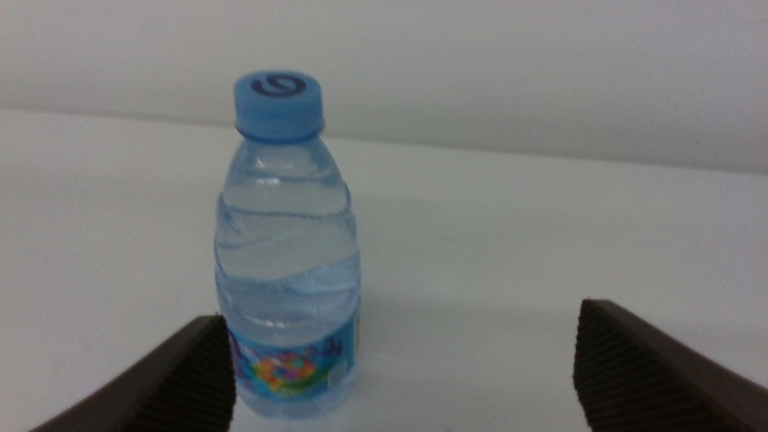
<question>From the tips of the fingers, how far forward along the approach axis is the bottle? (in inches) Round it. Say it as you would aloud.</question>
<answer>four inches</answer>
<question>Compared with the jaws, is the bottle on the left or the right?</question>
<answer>left</answer>
